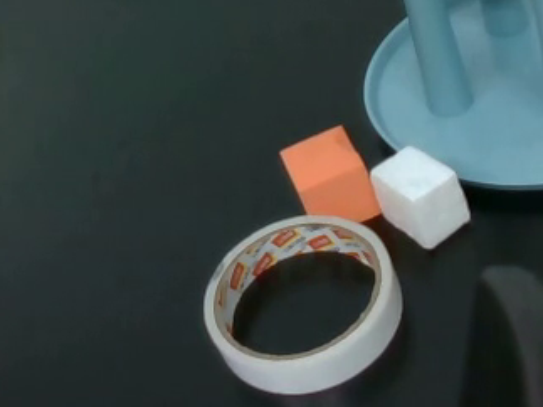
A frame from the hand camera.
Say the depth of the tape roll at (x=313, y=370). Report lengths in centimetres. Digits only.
42.0

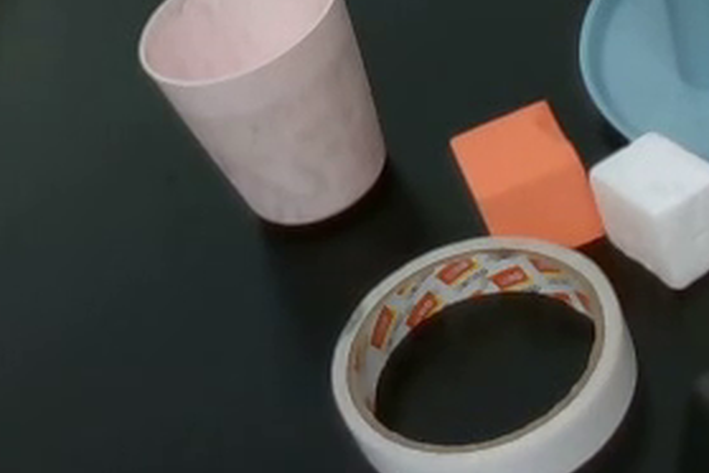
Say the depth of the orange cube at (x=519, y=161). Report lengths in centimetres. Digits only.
48.0

